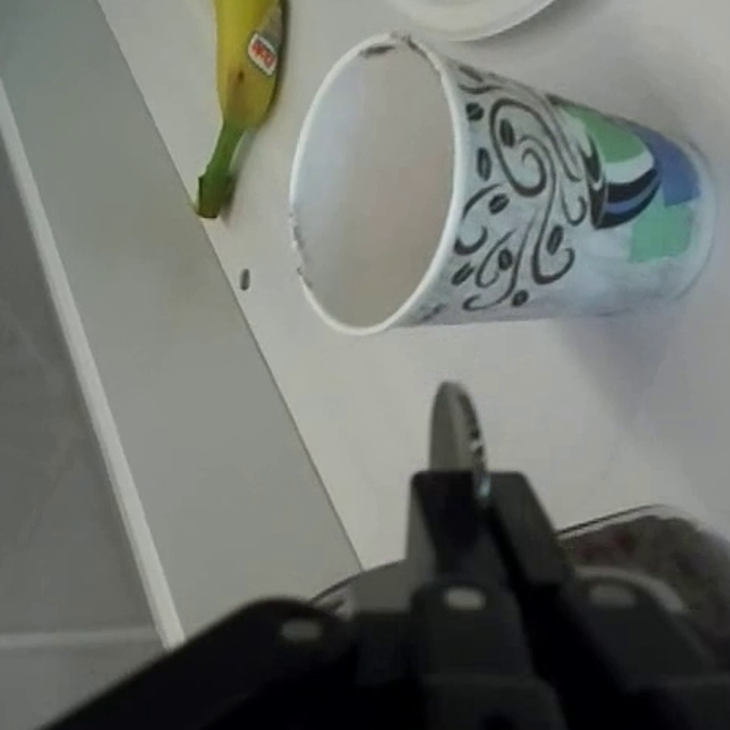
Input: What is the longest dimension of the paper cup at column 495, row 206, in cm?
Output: It comes to about 12.8cm.
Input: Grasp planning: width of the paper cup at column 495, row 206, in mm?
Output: The paper cup at column 495, row 206: about 70mm.
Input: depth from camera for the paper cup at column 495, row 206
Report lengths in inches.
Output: 12.3in.
